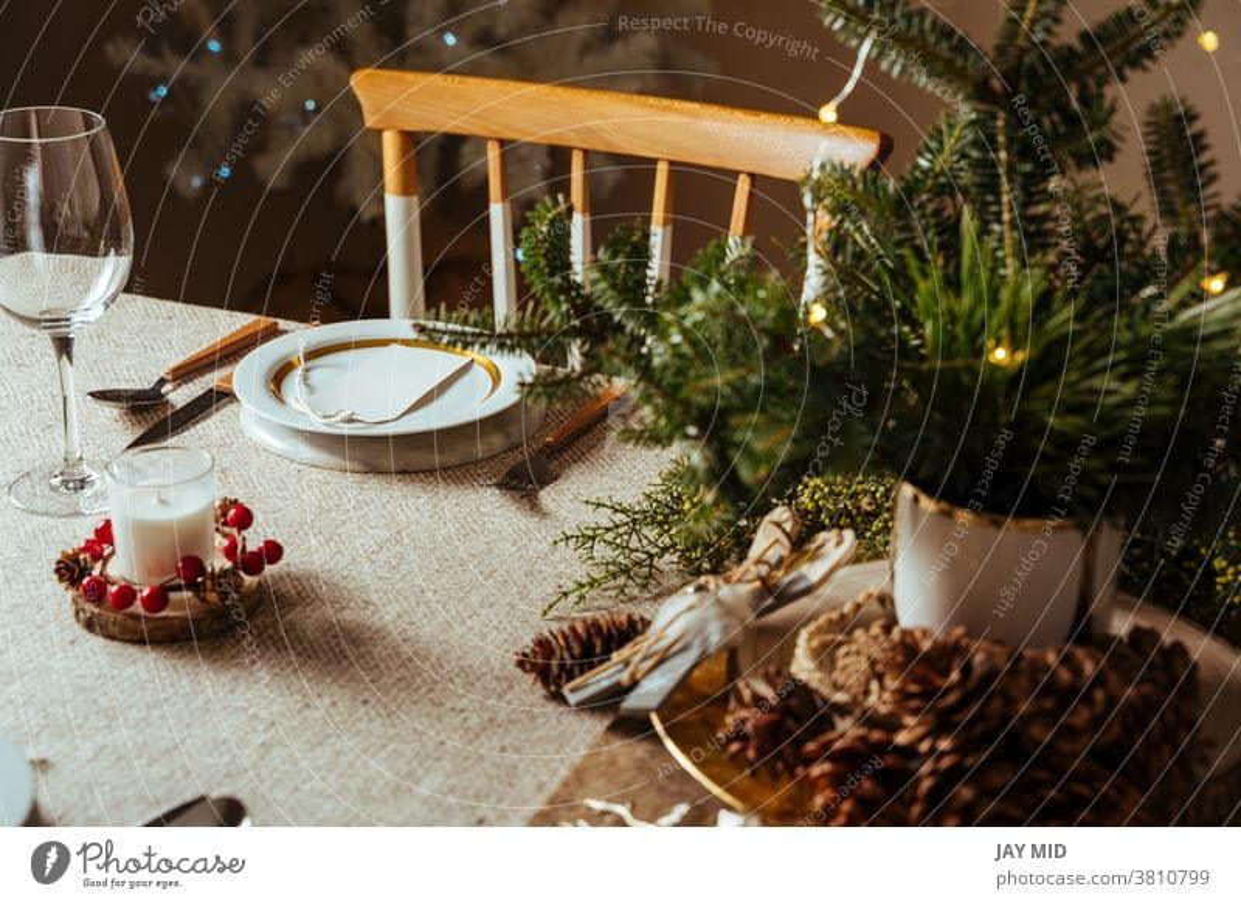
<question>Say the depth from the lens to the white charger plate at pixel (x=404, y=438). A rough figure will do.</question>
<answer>1.6 m</answer>
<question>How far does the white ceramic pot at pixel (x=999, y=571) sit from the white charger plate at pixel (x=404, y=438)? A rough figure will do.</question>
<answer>0.6 m</answer>
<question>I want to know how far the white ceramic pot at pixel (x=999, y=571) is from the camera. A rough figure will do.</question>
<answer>1.2 m</answer>
